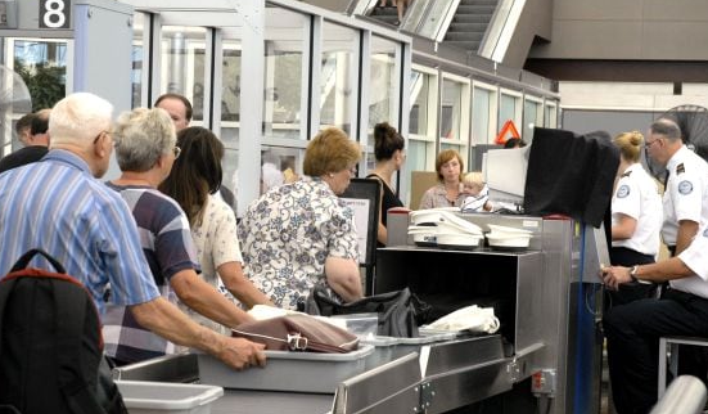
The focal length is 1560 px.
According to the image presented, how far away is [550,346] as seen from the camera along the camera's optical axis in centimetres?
684

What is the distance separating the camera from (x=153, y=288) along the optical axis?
12.5 ft

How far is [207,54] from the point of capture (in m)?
8.33

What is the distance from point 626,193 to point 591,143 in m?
1.62

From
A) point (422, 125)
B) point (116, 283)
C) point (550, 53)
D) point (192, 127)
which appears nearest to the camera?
point (116, 283)

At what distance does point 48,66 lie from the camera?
37.1 ft

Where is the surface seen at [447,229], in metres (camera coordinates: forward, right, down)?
(6.64, 0.40, 0.10)

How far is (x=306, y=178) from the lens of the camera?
6133 mm

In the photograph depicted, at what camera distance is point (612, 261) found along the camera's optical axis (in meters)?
9.01

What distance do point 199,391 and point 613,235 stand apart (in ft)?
19.0

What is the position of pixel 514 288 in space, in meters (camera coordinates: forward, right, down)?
(6.94, 0.71, 0.36)

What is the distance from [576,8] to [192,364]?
28195 mm

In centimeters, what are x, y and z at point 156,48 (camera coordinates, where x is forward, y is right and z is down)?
(818, -104, -83)

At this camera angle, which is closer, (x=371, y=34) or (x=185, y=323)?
(x=185, y=323)

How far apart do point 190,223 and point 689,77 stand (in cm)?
2810

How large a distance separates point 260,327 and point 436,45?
34.0ft

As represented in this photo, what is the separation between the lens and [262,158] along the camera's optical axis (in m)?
8.23

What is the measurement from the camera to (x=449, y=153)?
1135 centimetres

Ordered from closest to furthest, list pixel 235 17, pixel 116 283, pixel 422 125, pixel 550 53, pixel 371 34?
pixel 116 283 < pixel 235 17 < pixel 371 34 < pixel 422 125 < pixel 550 53

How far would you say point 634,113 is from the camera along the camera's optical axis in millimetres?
20713

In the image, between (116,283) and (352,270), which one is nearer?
(116,283)

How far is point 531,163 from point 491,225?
57 centimetres

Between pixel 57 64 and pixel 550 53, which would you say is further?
pixel 550 53
